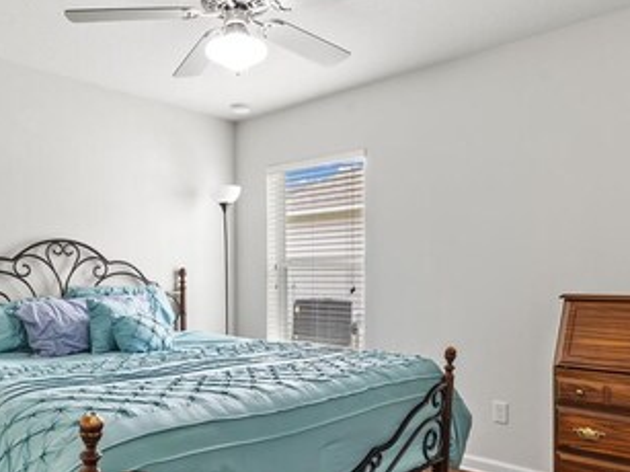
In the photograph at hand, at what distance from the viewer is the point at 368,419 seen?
2.58 metres

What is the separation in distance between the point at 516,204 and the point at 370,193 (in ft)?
3.39

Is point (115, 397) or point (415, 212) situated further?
point (415, 212)

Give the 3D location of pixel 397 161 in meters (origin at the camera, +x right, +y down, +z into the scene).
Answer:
(0.54, -0.50, 4.26)

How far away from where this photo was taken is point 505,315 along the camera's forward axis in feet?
12.2

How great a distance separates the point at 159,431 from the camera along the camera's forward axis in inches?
68.6

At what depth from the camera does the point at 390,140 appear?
430 centimetres

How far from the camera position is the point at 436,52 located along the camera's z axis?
3.87 meters

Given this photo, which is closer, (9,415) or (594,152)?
(9,415)

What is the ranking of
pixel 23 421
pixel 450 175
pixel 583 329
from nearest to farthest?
pixel 23 421
pixel 583 329
pixel 450 175

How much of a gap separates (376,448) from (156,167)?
2904mm

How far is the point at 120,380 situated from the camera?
94.0 inches

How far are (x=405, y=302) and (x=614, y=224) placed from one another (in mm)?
1336

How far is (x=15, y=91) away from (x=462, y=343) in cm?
325

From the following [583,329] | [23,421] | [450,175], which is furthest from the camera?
[450,175]

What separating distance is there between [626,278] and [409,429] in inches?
55.6

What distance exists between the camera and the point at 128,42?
350cm

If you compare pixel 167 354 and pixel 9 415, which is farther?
pixel 167 354

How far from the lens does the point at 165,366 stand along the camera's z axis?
2807 mm

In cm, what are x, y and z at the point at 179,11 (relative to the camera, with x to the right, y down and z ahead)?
(-56, -90, 248)

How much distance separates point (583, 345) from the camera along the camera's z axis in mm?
3016

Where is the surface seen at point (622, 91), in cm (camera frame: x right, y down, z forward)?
(157, -73, 340)

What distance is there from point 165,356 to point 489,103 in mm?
2440
